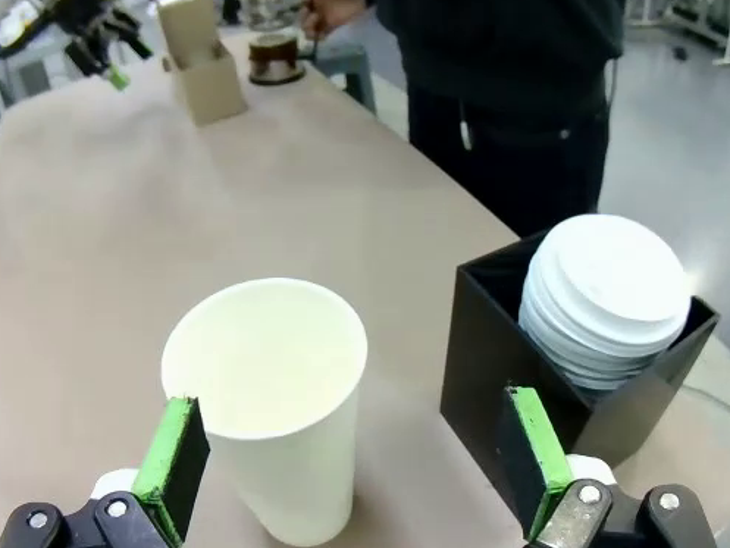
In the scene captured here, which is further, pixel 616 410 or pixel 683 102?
pixel 683 102

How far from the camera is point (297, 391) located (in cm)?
27.7

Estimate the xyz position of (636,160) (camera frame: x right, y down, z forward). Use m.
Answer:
(1.336, -0.548, 2.355)

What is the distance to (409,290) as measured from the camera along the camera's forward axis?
47.7 centimetres

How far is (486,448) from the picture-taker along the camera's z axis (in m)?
0.33

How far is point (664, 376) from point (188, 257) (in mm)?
439

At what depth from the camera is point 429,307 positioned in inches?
18.12

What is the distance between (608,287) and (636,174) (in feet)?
7.79

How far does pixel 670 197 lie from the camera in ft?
6.96

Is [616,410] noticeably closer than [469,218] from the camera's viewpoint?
Yes

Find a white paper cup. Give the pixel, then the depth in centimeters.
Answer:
[279,393], 27.5 centimeters

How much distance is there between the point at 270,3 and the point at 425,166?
39.6 cm

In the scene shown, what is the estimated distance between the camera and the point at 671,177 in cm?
224.9

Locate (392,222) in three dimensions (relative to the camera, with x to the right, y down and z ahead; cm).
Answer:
(2.9, -5.3, 55.2)

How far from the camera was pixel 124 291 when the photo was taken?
49.0 cm

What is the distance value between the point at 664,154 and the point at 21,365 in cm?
279.9

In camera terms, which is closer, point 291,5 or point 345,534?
point 345,534

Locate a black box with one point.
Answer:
(492,363)

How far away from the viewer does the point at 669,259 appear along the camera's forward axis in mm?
257
